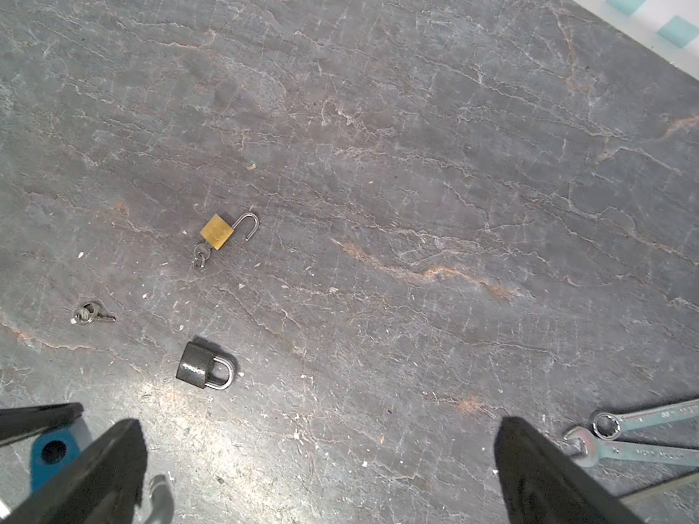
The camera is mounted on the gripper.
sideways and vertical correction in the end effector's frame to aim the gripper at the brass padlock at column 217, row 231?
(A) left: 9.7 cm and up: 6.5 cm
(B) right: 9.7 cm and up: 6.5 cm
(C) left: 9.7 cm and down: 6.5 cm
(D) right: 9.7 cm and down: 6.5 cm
C
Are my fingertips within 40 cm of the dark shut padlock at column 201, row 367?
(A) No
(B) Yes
B
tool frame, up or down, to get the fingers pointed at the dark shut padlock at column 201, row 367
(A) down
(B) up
A
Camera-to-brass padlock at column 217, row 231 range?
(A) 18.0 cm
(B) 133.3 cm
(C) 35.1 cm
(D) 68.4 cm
C
